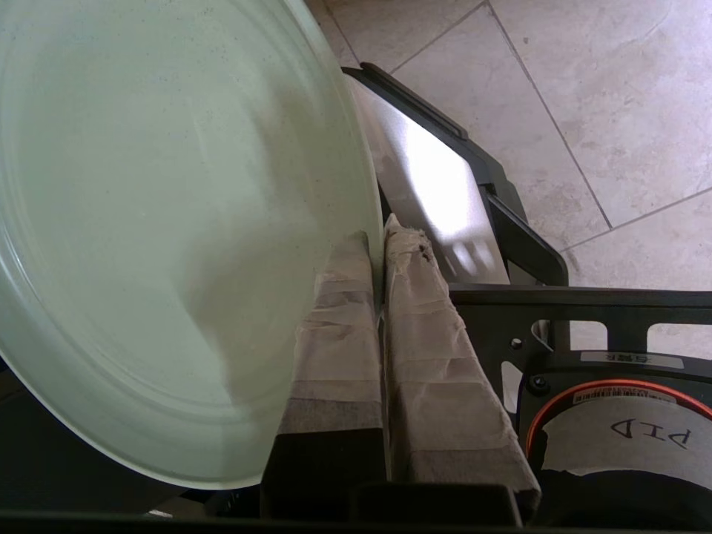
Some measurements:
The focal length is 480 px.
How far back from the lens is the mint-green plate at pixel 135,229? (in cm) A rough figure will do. 20 cm
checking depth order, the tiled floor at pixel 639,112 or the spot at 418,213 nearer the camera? The spot at 418,213
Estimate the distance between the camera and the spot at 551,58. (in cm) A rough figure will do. 59 cm
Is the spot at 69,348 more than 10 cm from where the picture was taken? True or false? True
